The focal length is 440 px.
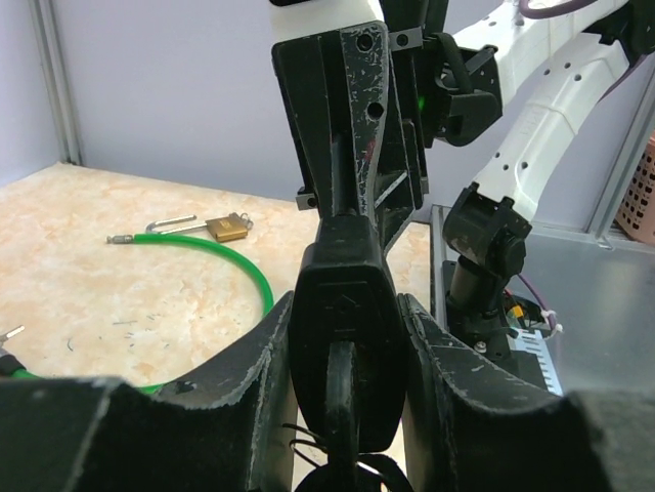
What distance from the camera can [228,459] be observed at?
5.9 cm

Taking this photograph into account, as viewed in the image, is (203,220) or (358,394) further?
(203,220)

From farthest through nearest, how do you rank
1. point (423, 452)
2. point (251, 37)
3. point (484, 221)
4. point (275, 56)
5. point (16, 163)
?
point (16, 163) > point (251, 37) > point (484, 221) > point (275, 56) > point (423, 452)

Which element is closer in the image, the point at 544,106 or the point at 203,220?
the point at 544,106

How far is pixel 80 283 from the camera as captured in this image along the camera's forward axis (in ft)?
1.775

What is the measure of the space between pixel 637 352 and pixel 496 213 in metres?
0.253

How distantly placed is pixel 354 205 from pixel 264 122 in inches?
25.71

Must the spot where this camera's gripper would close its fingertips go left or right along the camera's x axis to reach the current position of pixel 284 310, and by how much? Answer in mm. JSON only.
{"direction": "left", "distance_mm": 20}

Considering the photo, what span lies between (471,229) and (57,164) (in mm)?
776

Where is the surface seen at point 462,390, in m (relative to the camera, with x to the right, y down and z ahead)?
(0.022, 0.023, 0.070)

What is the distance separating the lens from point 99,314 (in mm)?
495

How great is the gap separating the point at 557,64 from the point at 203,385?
50.1cm

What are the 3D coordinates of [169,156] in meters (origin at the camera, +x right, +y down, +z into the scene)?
(-0.307, -0.175, 0.876)

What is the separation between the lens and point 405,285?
59.5 centimetres

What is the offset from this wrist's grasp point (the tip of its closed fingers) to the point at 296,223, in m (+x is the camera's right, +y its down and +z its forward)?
(-0.057, -0.055, 0.572)

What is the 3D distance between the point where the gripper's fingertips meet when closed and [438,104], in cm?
22.1

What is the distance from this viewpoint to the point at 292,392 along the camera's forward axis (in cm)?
11.5

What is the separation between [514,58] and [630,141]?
48.0 cm

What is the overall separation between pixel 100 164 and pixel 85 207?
0.822 ft

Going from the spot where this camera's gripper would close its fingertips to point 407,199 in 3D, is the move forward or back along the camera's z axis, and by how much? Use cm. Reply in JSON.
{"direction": "forward", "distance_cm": 9.6}

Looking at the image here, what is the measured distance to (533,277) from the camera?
633mm

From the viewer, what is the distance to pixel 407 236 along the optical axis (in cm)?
72.0

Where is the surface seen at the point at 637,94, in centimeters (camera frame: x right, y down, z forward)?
(48.2, -23.5, 65.7)

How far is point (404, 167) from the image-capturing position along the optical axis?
0.775 ft

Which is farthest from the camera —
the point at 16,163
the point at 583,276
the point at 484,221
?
the point at 16,163

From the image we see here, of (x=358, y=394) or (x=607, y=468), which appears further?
(x=358, y=394)

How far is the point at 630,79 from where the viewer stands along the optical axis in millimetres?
650
